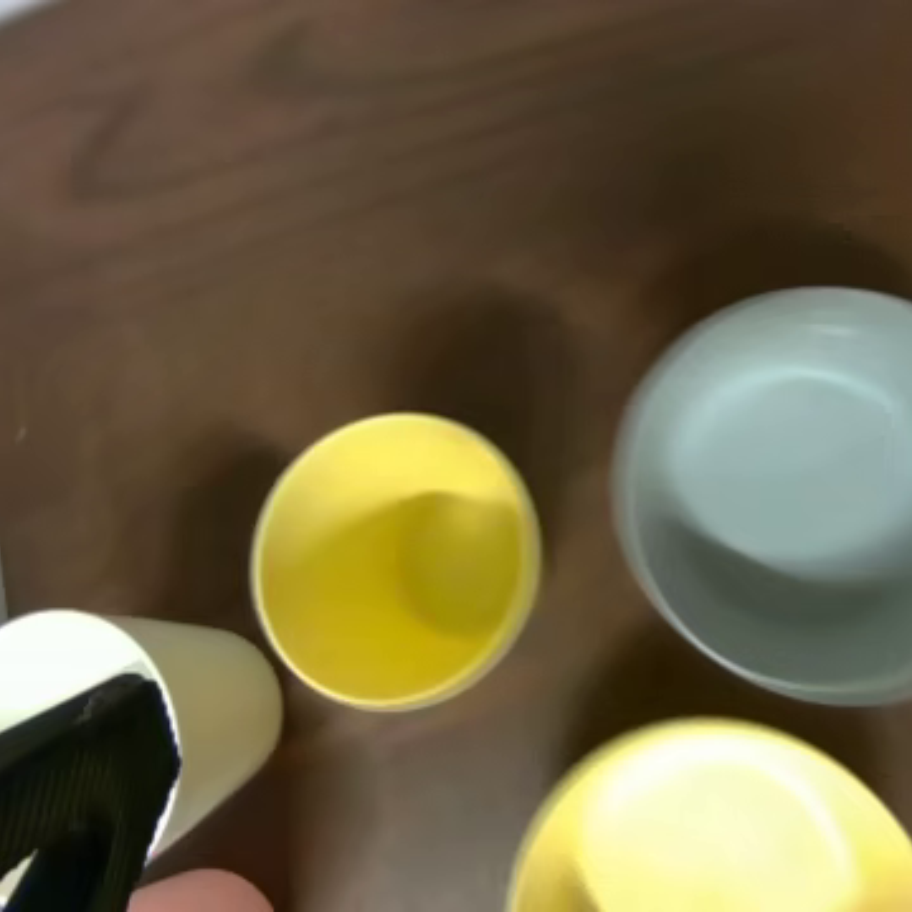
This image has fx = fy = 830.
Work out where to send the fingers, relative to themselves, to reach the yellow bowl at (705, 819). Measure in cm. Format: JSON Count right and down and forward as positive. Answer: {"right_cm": 5.1, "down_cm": 15.3, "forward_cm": 12.6}
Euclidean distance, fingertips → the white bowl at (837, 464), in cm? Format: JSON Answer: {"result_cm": 21.9}
